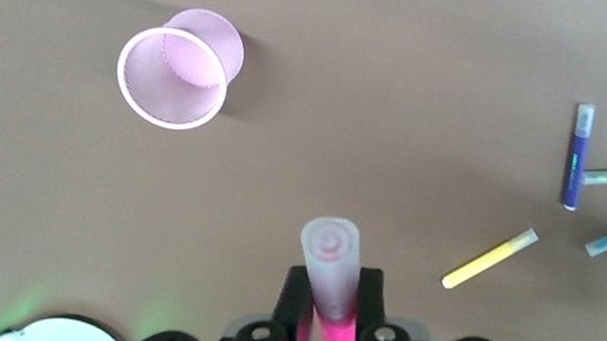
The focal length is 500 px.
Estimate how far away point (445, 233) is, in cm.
60.8
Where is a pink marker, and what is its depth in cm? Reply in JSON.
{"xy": [329, 239], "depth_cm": 13.5}
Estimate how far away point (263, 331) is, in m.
0.12
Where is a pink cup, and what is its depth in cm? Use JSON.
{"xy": [177, 67], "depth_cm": 50.3}
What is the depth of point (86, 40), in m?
0.50
